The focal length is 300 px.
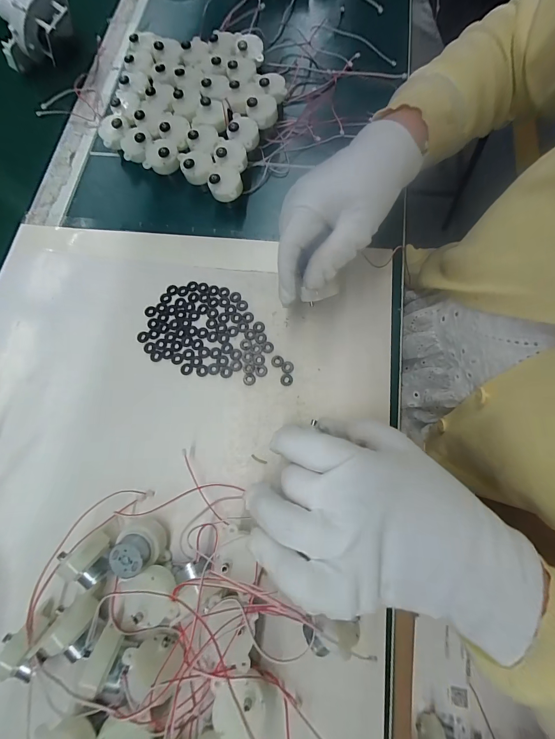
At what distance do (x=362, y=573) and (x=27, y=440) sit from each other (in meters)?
0.274

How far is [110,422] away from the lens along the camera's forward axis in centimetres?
25.9

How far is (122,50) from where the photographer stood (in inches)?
14.47

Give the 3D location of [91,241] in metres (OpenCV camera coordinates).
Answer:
(-0.185, -0.129, 0.308)

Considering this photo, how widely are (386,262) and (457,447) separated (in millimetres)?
178

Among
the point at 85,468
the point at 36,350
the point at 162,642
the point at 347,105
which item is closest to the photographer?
the point at 162,642

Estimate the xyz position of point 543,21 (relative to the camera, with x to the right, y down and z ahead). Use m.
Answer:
(0.201, -0.262, 0.209)

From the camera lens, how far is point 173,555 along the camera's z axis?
23.2 cm

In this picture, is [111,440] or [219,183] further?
[219,183]

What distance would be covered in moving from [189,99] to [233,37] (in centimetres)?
9.6

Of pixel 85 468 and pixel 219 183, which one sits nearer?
pixel 85 468

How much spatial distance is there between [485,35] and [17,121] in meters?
0.778

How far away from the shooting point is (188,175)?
293 mm

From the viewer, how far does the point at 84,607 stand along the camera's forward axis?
21.8 centimetres

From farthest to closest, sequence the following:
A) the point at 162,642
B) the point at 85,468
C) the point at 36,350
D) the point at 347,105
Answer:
the point at 347,105 → the point at 36,350 → the point at 85,468 → the point at 162,642

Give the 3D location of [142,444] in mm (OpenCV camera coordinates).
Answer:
(-110, 62, 256)

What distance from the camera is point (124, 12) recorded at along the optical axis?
1.273 feet

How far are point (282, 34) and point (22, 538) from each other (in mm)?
577

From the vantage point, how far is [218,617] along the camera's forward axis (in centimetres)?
19.0

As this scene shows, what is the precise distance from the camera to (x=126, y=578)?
0.691 feet

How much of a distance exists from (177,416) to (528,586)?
0.810ft

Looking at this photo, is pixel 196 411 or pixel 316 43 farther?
pixel 316 43

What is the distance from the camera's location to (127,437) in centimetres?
25.7
